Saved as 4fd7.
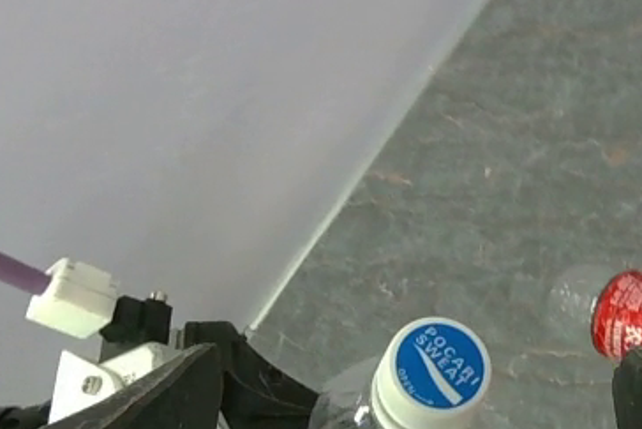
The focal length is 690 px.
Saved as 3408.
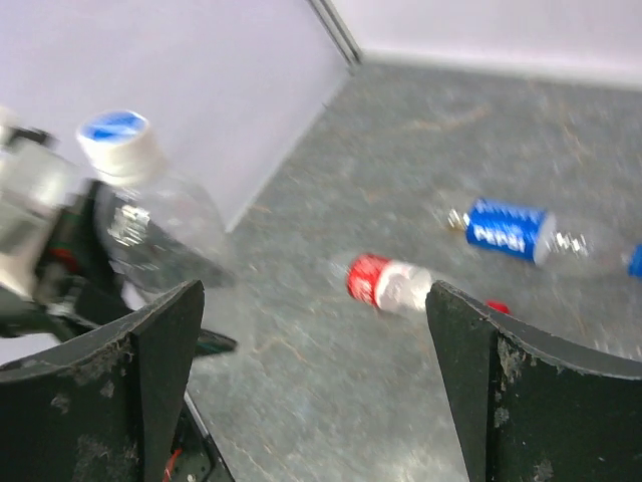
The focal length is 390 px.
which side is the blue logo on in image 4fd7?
right

